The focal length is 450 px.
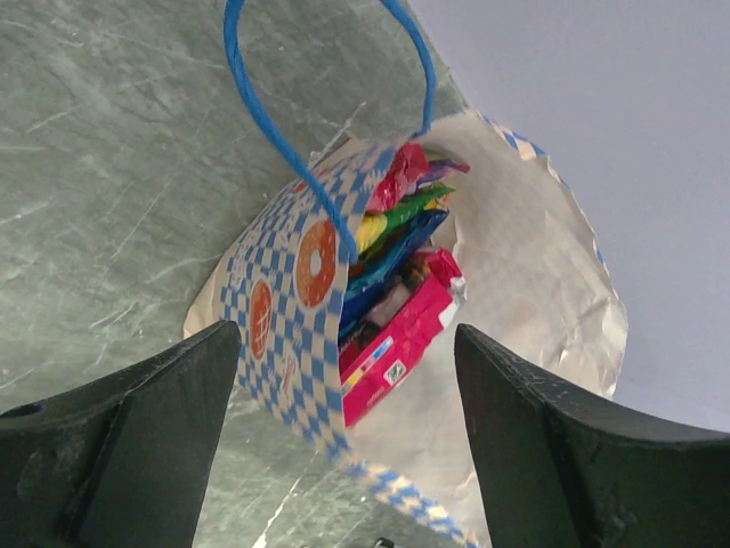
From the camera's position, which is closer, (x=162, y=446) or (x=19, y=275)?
(x=162, y=446)

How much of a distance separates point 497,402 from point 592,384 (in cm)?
30.3

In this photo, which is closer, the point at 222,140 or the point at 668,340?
the point at 222,140

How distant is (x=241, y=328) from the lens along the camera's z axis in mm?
305

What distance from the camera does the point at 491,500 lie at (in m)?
0.114

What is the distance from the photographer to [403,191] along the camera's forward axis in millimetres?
304

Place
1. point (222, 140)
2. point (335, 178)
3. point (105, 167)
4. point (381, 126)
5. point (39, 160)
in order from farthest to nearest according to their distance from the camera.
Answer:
point (381, 126), point (222, 140), point (105, 167), point (39, 160), point (335, 178)

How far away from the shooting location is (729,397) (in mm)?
800

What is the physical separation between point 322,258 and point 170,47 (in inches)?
10.40

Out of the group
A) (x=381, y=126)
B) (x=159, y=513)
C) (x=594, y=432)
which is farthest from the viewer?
(x=381, y=126)

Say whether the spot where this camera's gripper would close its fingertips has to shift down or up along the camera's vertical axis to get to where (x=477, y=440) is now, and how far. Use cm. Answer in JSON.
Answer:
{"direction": "down", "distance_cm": 2.8}

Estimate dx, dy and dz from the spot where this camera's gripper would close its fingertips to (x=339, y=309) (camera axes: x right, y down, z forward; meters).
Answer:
(-0.012, -0.004, 0.050)

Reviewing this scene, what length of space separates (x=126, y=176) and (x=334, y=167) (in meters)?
0.200

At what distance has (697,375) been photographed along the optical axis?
0.805 meters

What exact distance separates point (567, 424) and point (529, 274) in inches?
13.97

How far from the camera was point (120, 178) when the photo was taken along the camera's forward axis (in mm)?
356

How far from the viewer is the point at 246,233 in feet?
1.107

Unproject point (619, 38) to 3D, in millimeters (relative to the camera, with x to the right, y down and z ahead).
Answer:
(230, -214, 396)

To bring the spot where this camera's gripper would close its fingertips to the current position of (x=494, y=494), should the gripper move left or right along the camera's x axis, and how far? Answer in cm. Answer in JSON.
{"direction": "right", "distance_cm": 3.1}

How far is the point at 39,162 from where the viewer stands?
323 mm

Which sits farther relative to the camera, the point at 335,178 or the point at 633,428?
the point at 335,178

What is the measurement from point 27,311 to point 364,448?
308 millimetres

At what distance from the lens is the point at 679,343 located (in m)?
0.759

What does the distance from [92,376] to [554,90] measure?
0.534 m

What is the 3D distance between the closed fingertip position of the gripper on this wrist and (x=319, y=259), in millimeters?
79

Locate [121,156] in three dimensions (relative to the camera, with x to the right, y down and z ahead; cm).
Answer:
(-19.4, -9.6, 35.3)

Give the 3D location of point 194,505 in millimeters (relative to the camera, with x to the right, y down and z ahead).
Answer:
(-44, 60, 116)
